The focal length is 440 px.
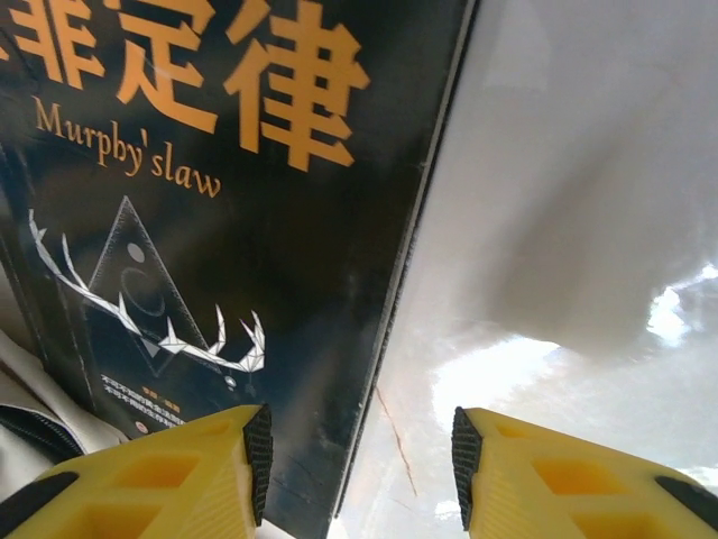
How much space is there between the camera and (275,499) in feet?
0.52

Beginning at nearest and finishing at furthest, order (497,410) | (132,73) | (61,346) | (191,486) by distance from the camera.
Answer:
(191,486) → (132,73) → (497,410) → (61,346)

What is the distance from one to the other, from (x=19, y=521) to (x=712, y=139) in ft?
0.36

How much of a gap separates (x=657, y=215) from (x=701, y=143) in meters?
0.01

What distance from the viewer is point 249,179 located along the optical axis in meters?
0.09

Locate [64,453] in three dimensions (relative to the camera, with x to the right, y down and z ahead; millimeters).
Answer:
(-131, 84, 196)

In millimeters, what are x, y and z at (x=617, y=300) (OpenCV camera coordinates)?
(52, 6, 86)

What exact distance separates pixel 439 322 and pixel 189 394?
9.1cm

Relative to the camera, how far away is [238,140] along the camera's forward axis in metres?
0.09

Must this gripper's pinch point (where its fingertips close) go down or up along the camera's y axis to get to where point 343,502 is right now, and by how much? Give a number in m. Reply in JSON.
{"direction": "down", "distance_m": 0.056}

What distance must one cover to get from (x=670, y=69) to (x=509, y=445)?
0.208 feet

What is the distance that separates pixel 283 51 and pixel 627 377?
0.311 feet

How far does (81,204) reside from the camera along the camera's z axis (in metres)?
0.12

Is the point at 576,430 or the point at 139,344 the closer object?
the point at 576,430

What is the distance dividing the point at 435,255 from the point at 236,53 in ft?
0.19

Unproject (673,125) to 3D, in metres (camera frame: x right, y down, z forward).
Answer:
(0.050, -0.022, 0.069)

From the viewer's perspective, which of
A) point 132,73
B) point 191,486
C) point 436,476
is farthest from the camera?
point 436,476

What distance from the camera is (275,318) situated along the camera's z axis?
110 mm

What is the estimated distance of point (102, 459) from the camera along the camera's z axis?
0.07 m

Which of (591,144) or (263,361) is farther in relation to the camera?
(263,361)

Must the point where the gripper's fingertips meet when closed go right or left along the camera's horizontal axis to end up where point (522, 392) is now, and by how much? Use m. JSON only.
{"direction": "right", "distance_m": 0.039}

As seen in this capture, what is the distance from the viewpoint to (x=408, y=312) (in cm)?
10.9

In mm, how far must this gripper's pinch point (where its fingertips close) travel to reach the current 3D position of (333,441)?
39

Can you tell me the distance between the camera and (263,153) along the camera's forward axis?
3.44 inches

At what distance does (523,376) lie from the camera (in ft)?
0.34

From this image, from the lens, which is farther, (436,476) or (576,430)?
(436,476)

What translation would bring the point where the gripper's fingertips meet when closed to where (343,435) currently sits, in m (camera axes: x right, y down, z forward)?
(-0.005, 0.013, 0.031)
